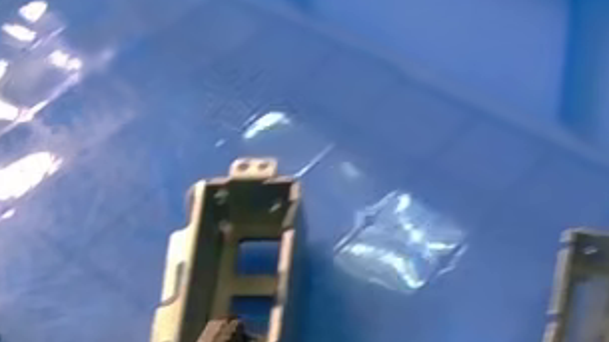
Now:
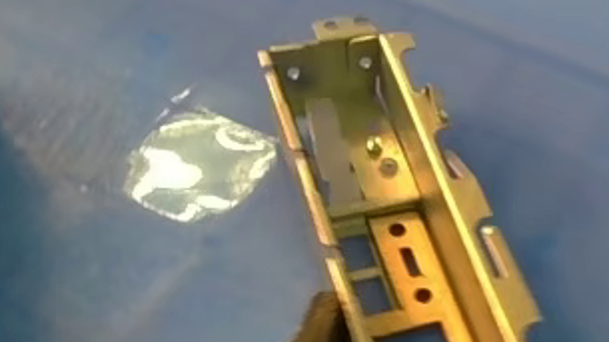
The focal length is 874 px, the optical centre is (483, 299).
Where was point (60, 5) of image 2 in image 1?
[362, 171]
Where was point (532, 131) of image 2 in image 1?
out of view
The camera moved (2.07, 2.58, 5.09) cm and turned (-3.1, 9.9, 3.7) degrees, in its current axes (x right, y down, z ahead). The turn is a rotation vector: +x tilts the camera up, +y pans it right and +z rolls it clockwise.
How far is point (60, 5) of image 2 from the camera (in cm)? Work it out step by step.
Same point in image 1: (362, 171)
Lens distortion: small
Without the rotation = (362, 171) rotated by (3.1, -9.9, -3.7) degrees = (191, 129)
Disparity in x = 191 − 60 = 131 px
Pixels from centre = 191 − 483 = -292 px
Depth = (focal length × move right − pixels from centre × move ahead) / disparity = (874 × 2.07 − (-292) × 5.09) / 131 = (1809.18 − (-1486.28)) / 131 = 3295.46 / 131 = 25.2 cm
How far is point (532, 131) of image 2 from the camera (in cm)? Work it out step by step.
Same point in image 1: out of view, so can't triangulate
Depth ≈ 23.7 cm
